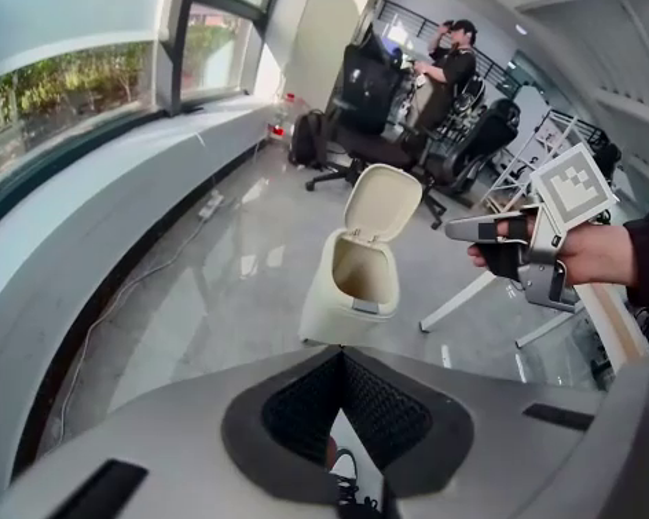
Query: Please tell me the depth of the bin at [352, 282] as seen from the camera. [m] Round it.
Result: 0.79 m
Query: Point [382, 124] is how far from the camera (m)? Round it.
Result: 1.37 m
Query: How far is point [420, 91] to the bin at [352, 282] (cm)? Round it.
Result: 179 cm
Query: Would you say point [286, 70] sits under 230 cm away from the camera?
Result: Yes
